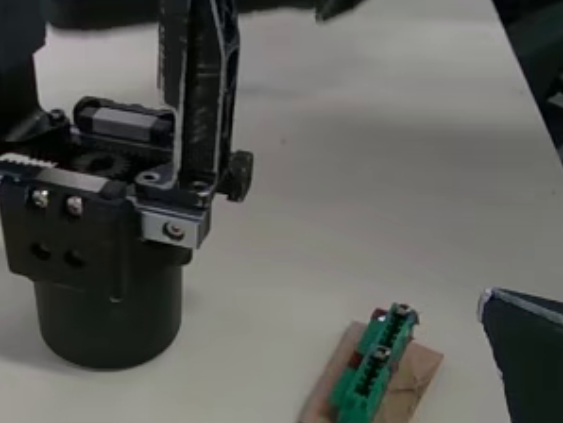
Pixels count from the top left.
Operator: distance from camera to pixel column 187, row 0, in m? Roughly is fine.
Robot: 0.17
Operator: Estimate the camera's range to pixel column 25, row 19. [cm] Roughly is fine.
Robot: 19
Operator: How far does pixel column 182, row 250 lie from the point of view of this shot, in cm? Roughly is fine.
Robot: 21
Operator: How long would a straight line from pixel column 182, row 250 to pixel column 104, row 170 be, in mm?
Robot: 32
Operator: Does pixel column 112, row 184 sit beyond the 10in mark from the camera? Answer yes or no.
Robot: No.
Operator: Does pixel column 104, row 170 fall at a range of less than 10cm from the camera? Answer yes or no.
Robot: No.
